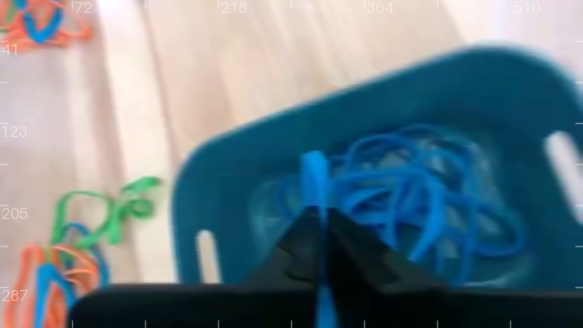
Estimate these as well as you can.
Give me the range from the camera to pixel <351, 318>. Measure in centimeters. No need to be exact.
~7 centimetres.
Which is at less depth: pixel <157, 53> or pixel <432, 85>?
Pixel <432, 85>.
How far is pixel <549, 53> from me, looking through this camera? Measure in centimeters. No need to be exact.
~15 centimetres.
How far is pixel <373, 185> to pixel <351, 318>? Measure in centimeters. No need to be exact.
~8 centimetres.
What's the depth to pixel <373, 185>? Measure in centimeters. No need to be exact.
~15 centimetres.
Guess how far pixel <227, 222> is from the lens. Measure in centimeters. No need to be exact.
~16 centimetres.
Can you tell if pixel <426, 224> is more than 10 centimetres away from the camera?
Yes.
